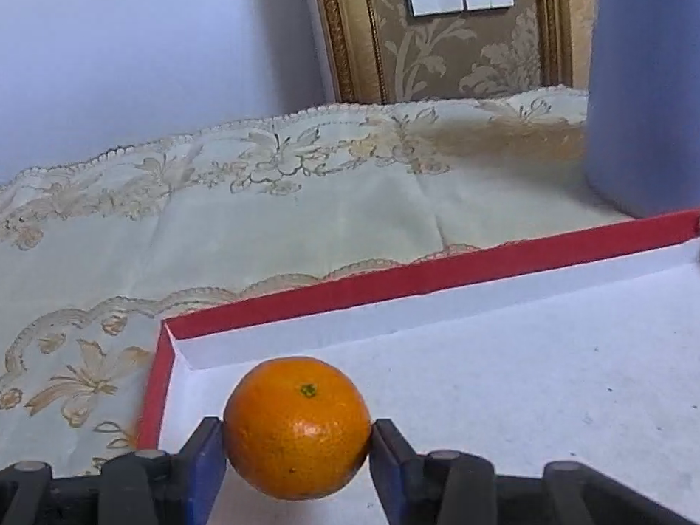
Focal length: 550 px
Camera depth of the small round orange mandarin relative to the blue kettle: closer.
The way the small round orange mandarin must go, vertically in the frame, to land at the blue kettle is up.
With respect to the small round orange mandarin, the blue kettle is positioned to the right in the frame.
